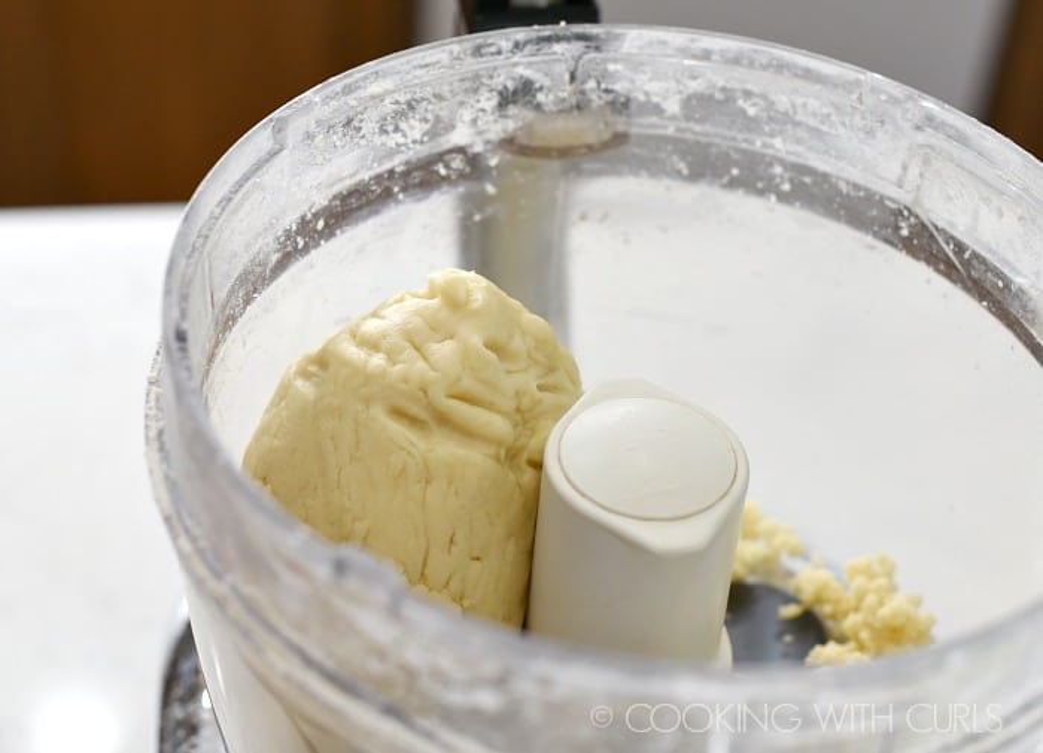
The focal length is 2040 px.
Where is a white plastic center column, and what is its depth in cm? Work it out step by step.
Position in the image: (638, 527)
Opposite edges: (635, 652), (644, 383)
Span in pixels = sqrt((644 - 635)**2 + (652 - 383)**2) = 269 px
Actual span ~ 6.1 cm
Depth = focal length * actual span / span in pixels = 2040 * 6.1 / 269 = 46.3 cm
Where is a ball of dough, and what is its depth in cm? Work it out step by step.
Position in the image: (425, 437)
Opposite edges: (416, 586), (437, 273)
Span in pixels = sqrt((437 - 416)**2 + (586 - 273)**2) = 314 px
Actual span ~ 7.3 cm
Depth = focal length * actual span / span in pixels = 2040 * 7.3 / 314 = 47.4 cm
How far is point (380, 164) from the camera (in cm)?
53.4
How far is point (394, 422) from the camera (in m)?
0.466
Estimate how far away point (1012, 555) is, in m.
0.523
